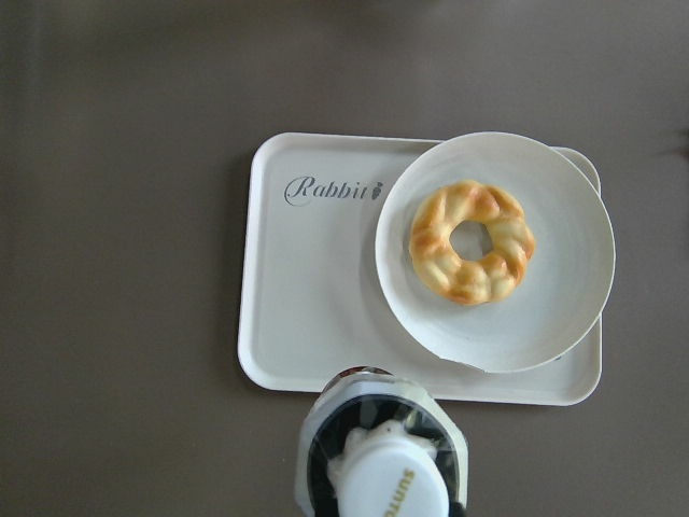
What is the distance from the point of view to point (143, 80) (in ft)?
1.500

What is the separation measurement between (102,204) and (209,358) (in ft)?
0.551

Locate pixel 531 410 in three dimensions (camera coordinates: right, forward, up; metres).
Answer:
(0.159, 0.428, -0.132)

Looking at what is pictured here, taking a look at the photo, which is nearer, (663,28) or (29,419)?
(29,419)

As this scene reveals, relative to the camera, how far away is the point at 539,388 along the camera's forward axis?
0.429 m

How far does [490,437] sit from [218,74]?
0.404 metres

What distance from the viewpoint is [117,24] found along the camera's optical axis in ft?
1.518

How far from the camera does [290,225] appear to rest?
443 mm

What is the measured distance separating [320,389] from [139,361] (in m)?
0.159

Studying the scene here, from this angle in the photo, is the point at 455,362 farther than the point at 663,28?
No

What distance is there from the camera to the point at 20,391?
427mm

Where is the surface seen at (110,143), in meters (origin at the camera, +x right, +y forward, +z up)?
(-0.213, 0.451, 0.102)

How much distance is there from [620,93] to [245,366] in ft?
1.370

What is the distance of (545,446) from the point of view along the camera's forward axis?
0.425 meters

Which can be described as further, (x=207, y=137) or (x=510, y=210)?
(x=207, y=137)

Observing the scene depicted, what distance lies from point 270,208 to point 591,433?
1.114 feet

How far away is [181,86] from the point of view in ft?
1.498

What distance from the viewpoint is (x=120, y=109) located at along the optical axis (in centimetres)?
45.4

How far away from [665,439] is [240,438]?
0.364 m

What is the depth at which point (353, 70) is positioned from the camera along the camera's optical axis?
0.459 metres

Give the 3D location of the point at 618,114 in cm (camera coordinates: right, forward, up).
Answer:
(25.0, 45.5, 13.0)
